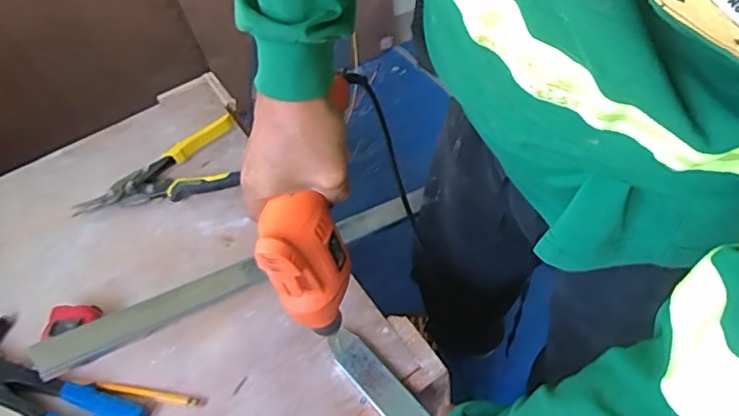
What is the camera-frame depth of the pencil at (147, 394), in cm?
60.4
